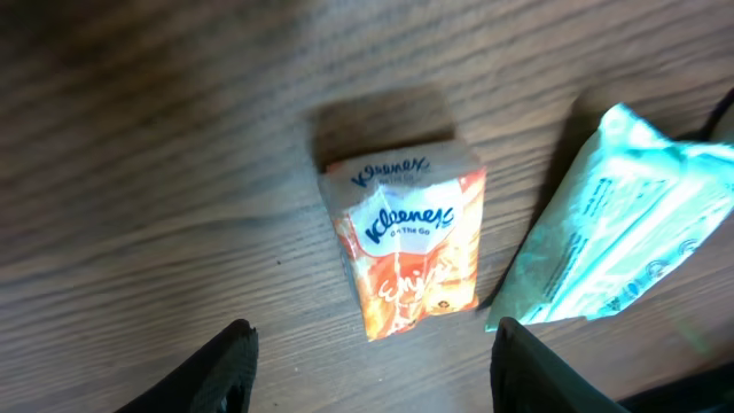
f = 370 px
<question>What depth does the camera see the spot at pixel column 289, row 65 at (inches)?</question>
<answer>4.3 inches</answer>
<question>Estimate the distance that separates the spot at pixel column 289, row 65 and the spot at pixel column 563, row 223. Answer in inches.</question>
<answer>5.0 inches</answer>
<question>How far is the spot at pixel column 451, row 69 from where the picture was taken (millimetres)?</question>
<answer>122 millimetres</answer>
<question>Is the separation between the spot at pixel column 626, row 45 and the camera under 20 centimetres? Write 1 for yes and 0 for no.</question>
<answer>1</answer>
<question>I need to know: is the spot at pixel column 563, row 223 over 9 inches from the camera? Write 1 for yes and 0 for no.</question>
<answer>0</answer>
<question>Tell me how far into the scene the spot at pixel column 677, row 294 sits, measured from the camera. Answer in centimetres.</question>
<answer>26.5 centimetres</answer>
